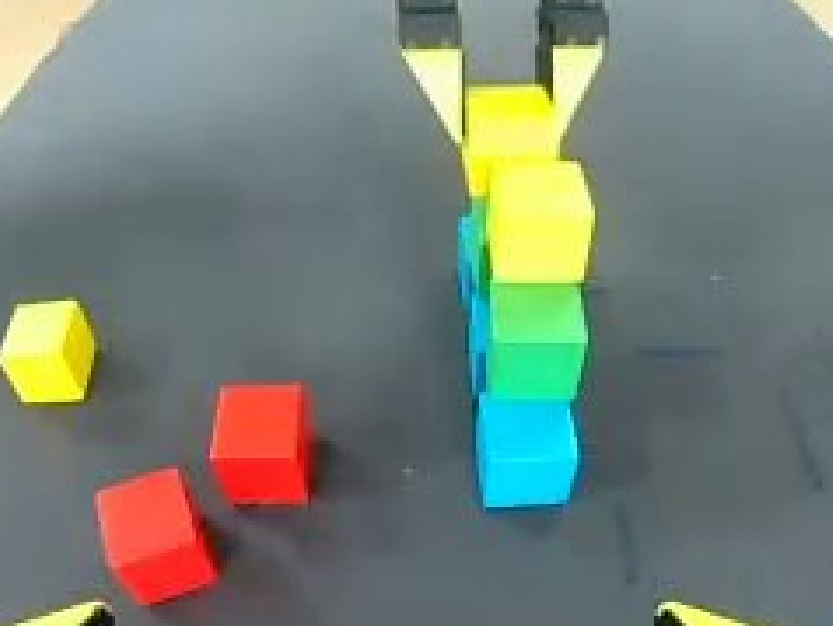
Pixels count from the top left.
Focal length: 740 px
In a coordinate system for this image where y increases upward, would the yellow cube at pixel column 50, row 344 get a lower y value than the red cube at pixel column 260, row 442?

no

Would pulling the red cube at pixel column 260, row 442 toward the blue cube at pixel column 523, row 435 mean dragging it to the left in the image?

no

From the camera's view, which side of the yellow cube at pixel column 50, row 344 faces away from the red cube at pixel column 260, row 442, right or left, so a sideways reach there won't hit the red cube at pixel column 260, row 442?

left

A lid slides in horizontally and hides the blue cube at pixel column 523, row 435 only after hiding the yellow cube at pixel column 50, row 344. From which side of the image does it enter: right or left?

left

